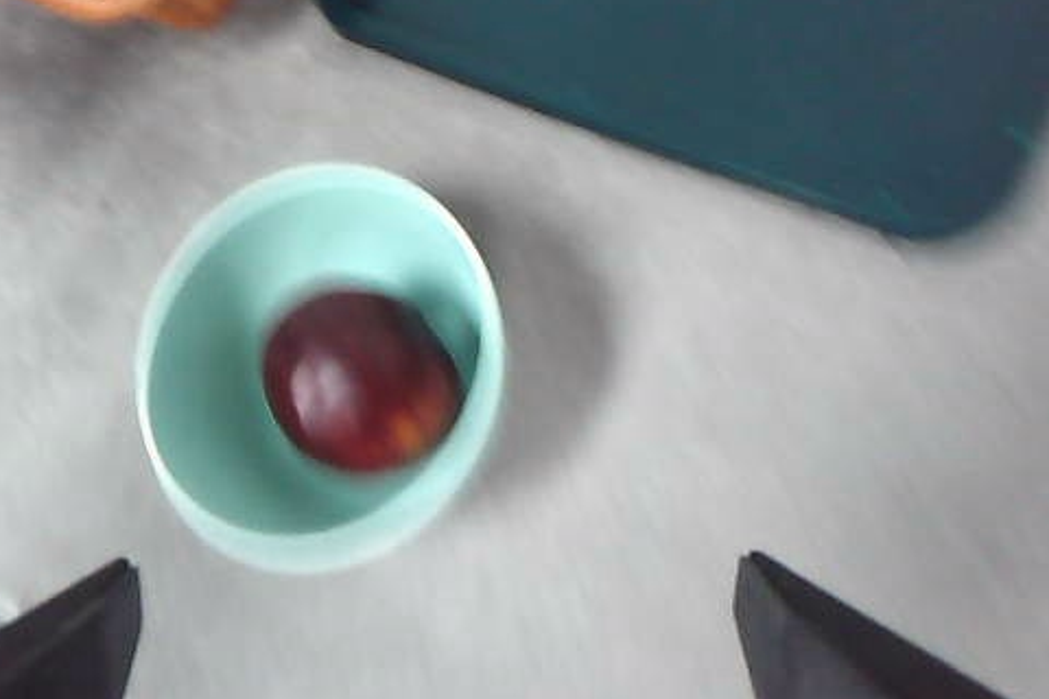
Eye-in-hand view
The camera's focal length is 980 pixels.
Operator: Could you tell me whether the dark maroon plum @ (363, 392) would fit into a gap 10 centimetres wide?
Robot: Yes
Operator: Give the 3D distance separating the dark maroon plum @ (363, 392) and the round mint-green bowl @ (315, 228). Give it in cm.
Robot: Looks like 7.4 centimetres.
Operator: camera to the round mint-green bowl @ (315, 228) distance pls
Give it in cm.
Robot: Approximately 33.4 centimetres.
